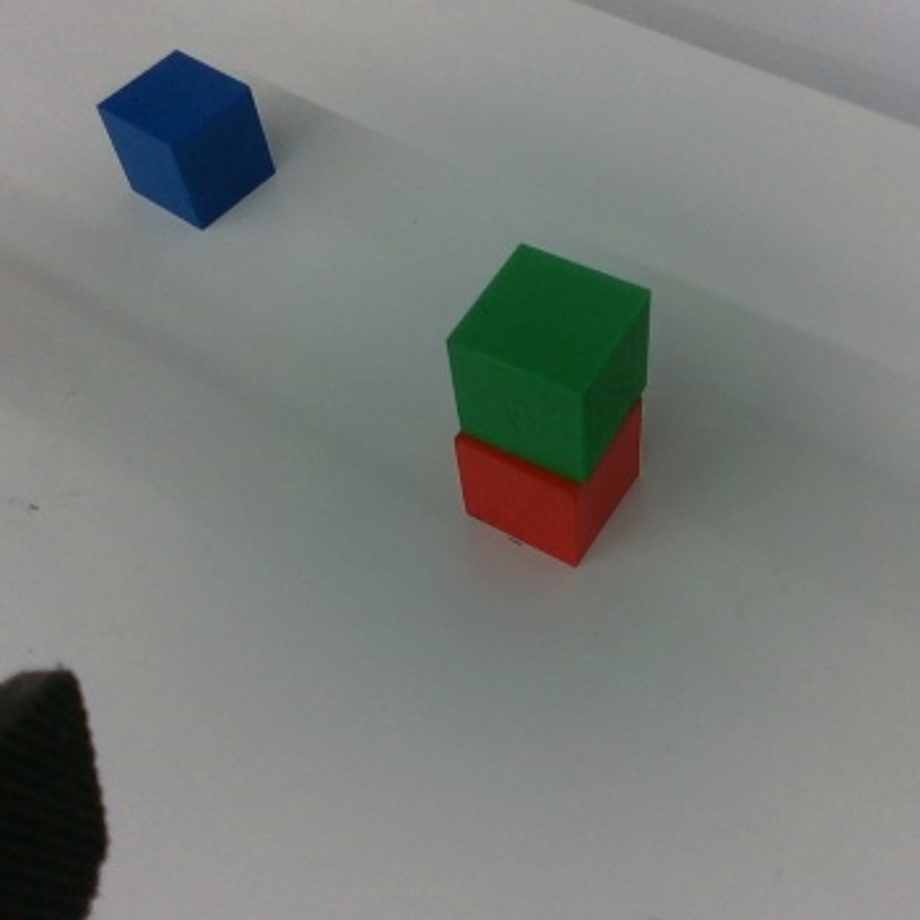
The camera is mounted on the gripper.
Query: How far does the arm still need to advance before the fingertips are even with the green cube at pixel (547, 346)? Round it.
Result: 0.26 meters in the pointing direction.
